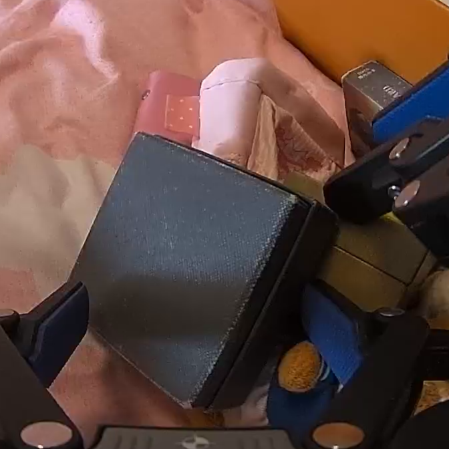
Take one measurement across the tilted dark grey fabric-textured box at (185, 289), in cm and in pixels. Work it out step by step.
Actual size ≈ 7.0 cm
Endpoints: (144, 376), (243, 170)
Size in the image = √((243 - 144)² + (376 - 170)²) = 229 px
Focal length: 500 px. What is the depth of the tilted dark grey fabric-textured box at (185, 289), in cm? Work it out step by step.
Depth = focal length · actual size / size in the image = 500 · 7.0 / 229 = 15.3 cm
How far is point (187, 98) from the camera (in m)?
0.276
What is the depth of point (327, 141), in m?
0.253
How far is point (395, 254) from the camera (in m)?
0.153
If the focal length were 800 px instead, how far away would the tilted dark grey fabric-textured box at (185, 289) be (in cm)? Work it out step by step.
Depth = focal length · actual size / size in the image = 800 · 7.0 / 229 = 24.5 cm
